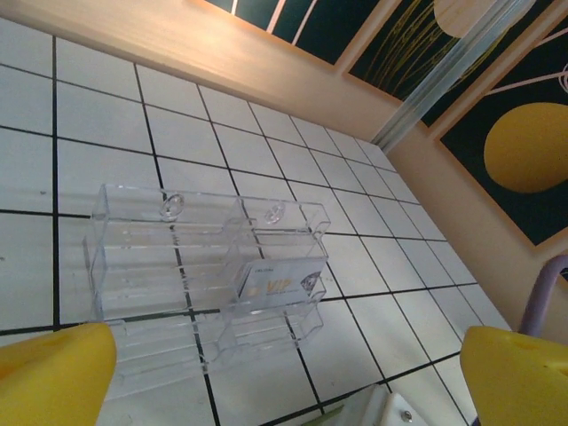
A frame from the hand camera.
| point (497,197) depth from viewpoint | 28.0 inches. |
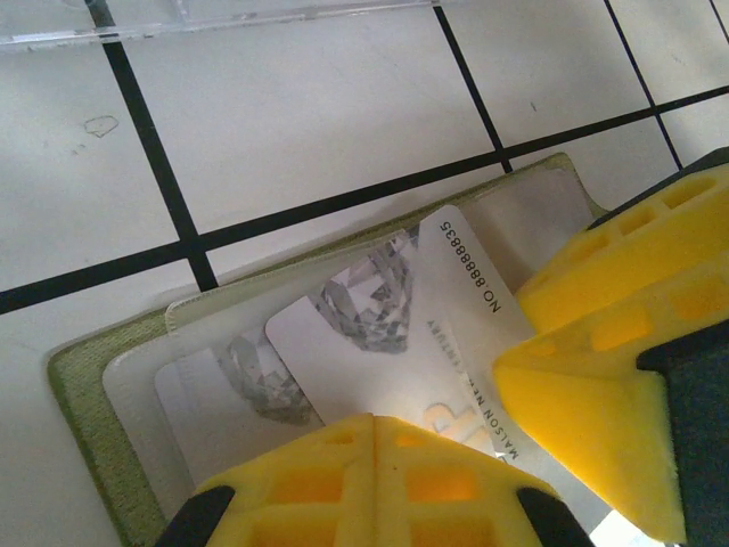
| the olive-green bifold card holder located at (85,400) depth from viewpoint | 3.2 inches. |
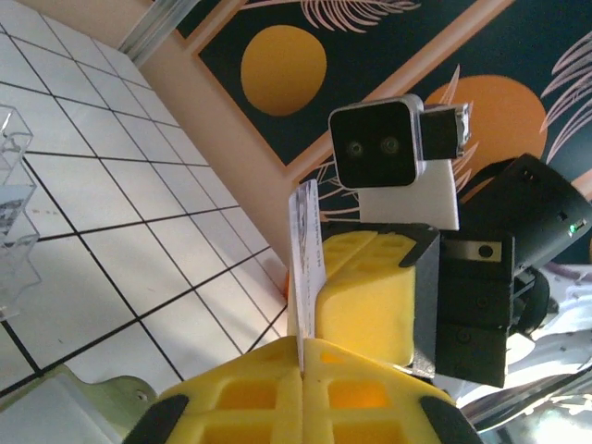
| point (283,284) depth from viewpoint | 25.4 inches. |
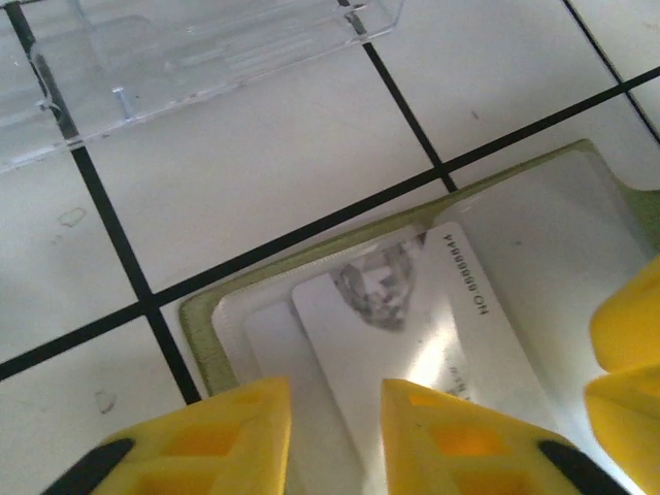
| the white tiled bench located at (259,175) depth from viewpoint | 4.8 inches. |
